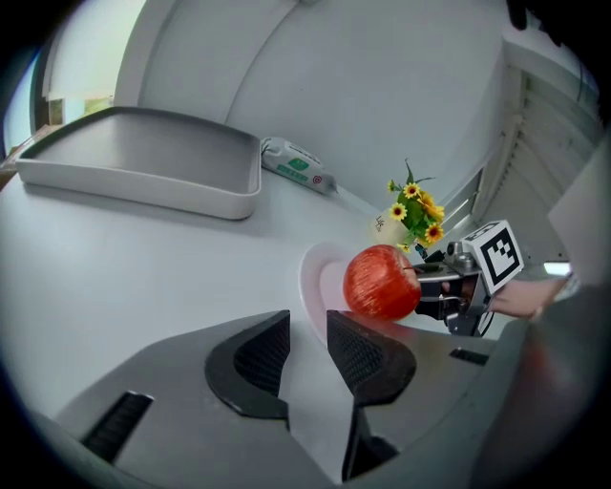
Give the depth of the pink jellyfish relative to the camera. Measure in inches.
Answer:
I'd need a view that shows the pink jellyfish, and this one doesn't.
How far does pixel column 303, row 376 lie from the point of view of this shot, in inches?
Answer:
3.3 in.
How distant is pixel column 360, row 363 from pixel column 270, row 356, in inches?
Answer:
2.3 in.
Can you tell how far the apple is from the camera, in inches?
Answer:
4.6 in.
